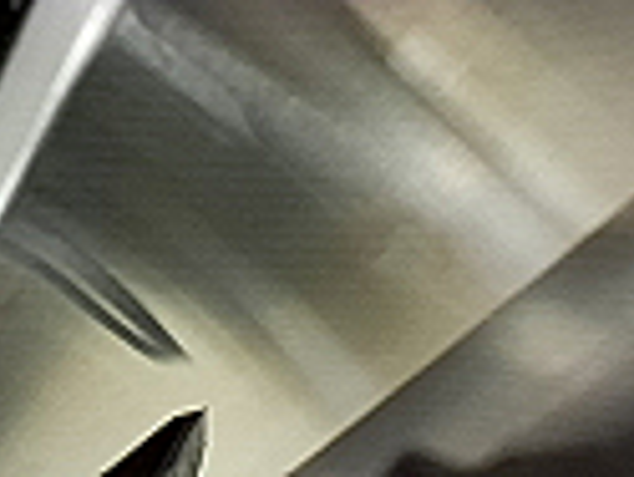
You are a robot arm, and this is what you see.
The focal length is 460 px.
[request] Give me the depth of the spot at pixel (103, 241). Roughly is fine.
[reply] 18cm.
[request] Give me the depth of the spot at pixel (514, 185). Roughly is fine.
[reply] 24cm.
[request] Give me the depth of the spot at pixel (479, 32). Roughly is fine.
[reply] 18cm.
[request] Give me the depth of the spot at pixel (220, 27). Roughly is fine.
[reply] 14cm.
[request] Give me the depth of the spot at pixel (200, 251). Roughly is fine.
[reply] 20cm.
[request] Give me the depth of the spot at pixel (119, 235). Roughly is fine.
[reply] 18cm.
